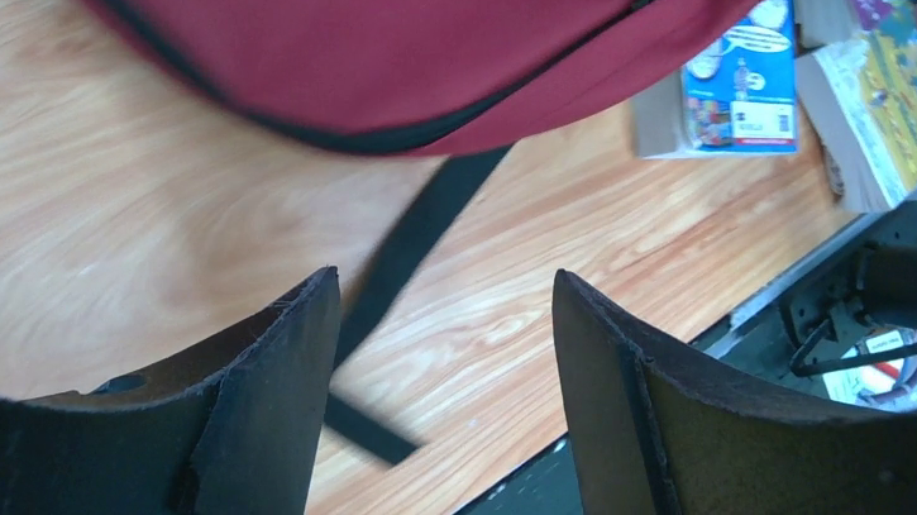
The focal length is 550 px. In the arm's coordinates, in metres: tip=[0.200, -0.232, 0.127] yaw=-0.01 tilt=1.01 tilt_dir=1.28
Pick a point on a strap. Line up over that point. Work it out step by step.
Strap: pixel (464, 172)
Where the gripper would land: (339, 266)
Offset right in the image ≈ 0.065 m
Offset up in the image ≈ 0.049 m
Image right, in the arm's axes = (cos(yaw), sin(yaw)) = (cos(-0.01), sin(-0.01)) = (1.000, -0.010)
Image up, in the arm's axes = (-sin(yaw), cos(yaw)) = (0.010, 1.000)
Move = offset right × image right + offset up × image up = 0.065 × (1.000, -0.010) + 0.049 × (0.010, 1.000) = (0.065, 0.048) m
Target = tip + move = (0.200, -0.232) + (0.065, 0.048) = (0.265, -0.184) m
Distance to move = √(0.065² + 0.048²) = 0.081 m
Lined up already (within 0.02 m)? 0.081 ≥ 0.02, so no
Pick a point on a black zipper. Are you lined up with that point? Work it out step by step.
Black zipper: pixel (393, 141)
Where the gripper would land: (339, 266)
Offset right in the image ≈ 0.017 m
Offset up in the image ≈ 0.057 m
Image right, in the arm's axes = (cos(yaw), sin(yaw)) = (cos(-0.01), sin(-0.01)) = (1.000, -0.010)
Image up, in the arm's axes = (-sin(yaw), cos(yaw)) = (0.010, 1.000)
Move = offset right × image right + offset up × image up = 0.017 × (1.000, -0.010) + 0.057 × (0.010, 1.000) = (0.018, 0.057) m
Target = tip + move = (0.200, -0.232) + (0.018, 0.057) = (0.218, -0.175) m
Distance to move = √(0.018² + 0.057²) = 0.060 m
Lined up (within 0.02 m)? 0.060 ≥ 0.02, so no
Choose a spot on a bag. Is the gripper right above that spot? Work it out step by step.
Bag: pixel (407, 31)
Where the gripper would land: (339, 266)
Offset right in the image ≈ 0.019 m
Offset up in the image ≈ 0.105 m
Image right, in the arm's axes = (cos(yaw), sin(yaw)) = (cos(-0.01), sin(-0.01)) = (1.000, -0.010)
Image up, in the arm's axes = (-sin(yaw), cos(yaw)) = (0.010, 1.000)
Move = offset right × image right + offset up × image up = 0.019 × (1.000, -0.010) + 0.105 × (0.010, 1.000) = (0.020, 0.105) m
Target = tip + move = (0.200, -0.232) + (0.020, 0.105) = (0.220, -0.127) m
Distance to move = √(0.020² + 0.105²) = 0.107 m
Lined up (within 0.02 m)? 0.107 ≥ 0.02, so no
